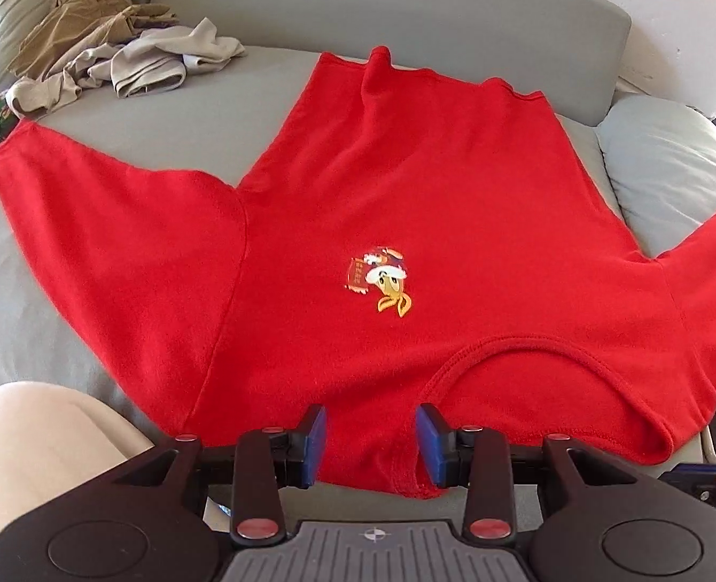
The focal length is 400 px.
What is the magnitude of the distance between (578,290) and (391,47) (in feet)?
1.611

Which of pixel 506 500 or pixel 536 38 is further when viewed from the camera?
pixel 536 38

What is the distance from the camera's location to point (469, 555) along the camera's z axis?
1.94 inches

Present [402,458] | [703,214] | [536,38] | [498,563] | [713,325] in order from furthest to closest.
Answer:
[536,38] > [703,214] > [713,325] > [402,458] > [498,563]

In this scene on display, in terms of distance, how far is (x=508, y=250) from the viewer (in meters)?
0.286

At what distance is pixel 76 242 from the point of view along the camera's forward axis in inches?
8.30

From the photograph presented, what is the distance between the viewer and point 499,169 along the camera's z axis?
37.4cm

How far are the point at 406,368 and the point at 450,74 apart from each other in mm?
536

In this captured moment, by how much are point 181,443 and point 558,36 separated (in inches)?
27.81

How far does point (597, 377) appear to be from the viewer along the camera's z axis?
0.693 ft

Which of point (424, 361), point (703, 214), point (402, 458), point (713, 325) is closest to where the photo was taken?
point (402, 458)

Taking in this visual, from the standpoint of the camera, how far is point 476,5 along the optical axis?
487 mm

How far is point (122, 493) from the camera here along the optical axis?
61 mm

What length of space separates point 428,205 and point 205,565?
11.69 inches

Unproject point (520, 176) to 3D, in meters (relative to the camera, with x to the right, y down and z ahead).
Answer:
(0.166, -0.120, 0.374)

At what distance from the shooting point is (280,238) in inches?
9.45

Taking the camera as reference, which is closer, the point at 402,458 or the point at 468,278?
the point at 402,458

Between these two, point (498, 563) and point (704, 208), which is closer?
point (498, 563)

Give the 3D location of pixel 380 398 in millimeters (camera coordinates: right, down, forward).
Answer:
(11, 52, 188)

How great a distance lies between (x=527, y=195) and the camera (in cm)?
35.2

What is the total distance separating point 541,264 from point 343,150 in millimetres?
199

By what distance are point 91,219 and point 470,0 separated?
1.976 feet

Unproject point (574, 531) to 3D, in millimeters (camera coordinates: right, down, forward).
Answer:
(36, 40, 50)
